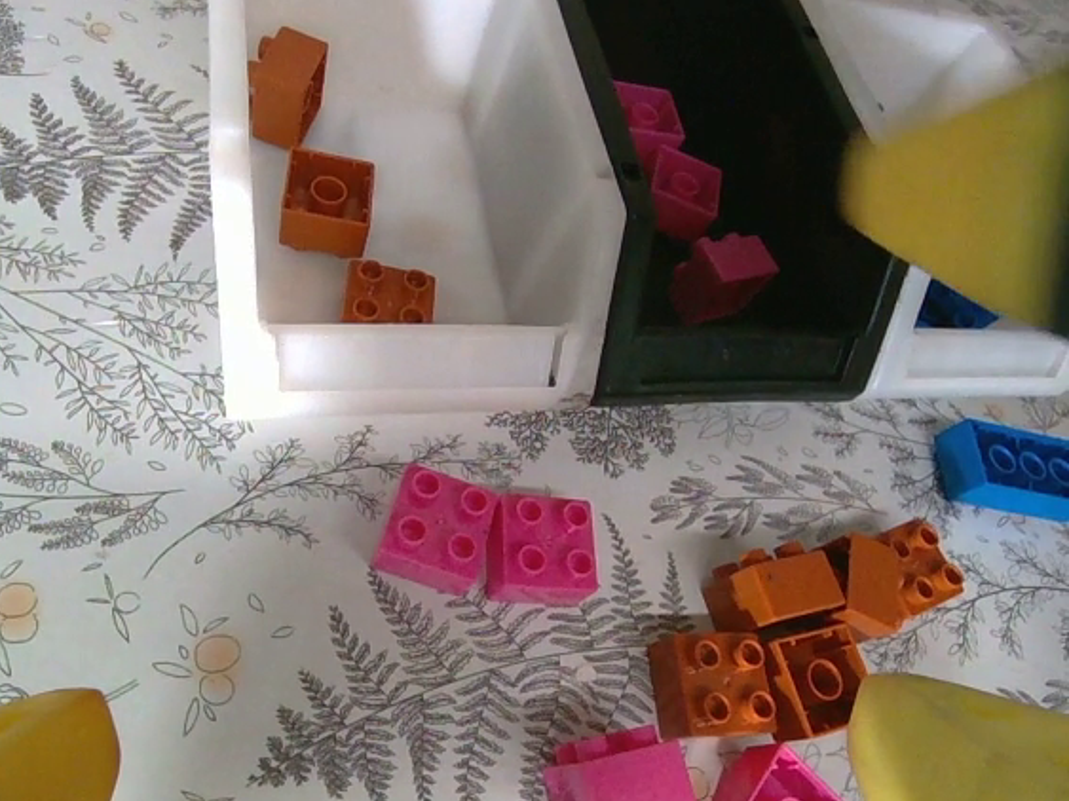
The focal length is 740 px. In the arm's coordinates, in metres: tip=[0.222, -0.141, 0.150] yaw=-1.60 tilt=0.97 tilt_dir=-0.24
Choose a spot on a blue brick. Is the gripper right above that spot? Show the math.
Blue brick: pixel (1009, 465)
Spot straight below the gripper: (340, 787)
Gap right in the picture ≈ 0.271 m
Gap up in the picture ≈ 0.124 m
Picture right, in the arm's axes = (cos(yaw), sin(yaw)) = (cos(-1.60), sin(-1.60)) = (-0.029, -1.000)
Picture up, in the arm's axes = (-sin(yaw), cos(yaw)) = (1.000, -0.029)
Move = gap right × picture right + gap up × picture up = 0.271 × (-0.029, -1.000) + 0.124 × (1.000, -0.029) = (0.116, -0.275) m
New position = tip + move = (0.222, -0.141) + (0.116, -0.275) = (0.338, -0.416) m
Distance to move = √(0.116² + (-0.275)²) = 0.298 m
Lined up (within 0.02 m)? 0.298 ≥ 0.02, so no
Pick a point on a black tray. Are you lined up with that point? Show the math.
Black tray: pixel (749, 382)
Spot straight below the gripper: (340, 787)
Gap right in the picture ≈ 0.137 m
Gap up in the picture ≈ 0.136 m
Picture right, in the arm's axes = (cos(yaw), sin(yaw)) = (cos(-1.60), sin(-1.60)) = (-0.029, -1.000)
Picture up, in the arm's axes = (-sin(yaw), cos(yaw)) = (1.000, -0.029)
Move = gap right × picture right + gap up × picture up = 0.137 × (-0.029, -1.000) + 0.136 × (1.000, -0.029) = (0.132, -0.141) m
New position = tip + move = (0.222, -0.141) + (0.132, -0.141) = (0.354, -0.282) m
Distance to move = √(0.132² + (-0.141)²) = 0.193 m
Lined up (within 0.02 m)? 0.193 ≥ 0.02, so no
